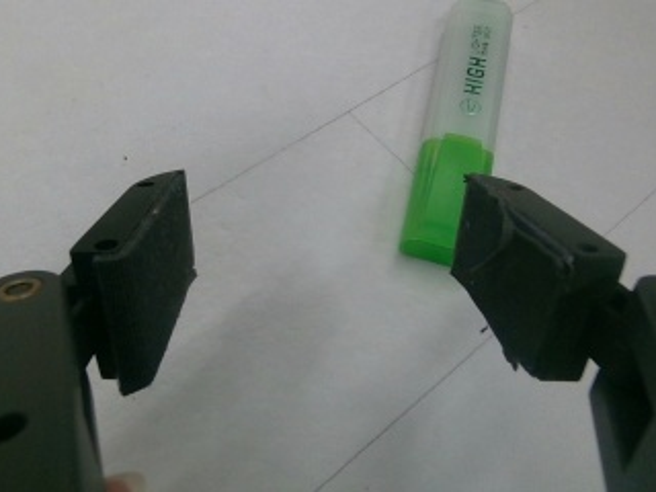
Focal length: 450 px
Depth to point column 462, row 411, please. Around 121 mm
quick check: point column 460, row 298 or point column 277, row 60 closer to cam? Point column 460, row 298
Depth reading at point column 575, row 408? Around 124 mm
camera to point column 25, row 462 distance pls Around 45 mm
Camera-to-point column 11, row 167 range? Around 147 mm
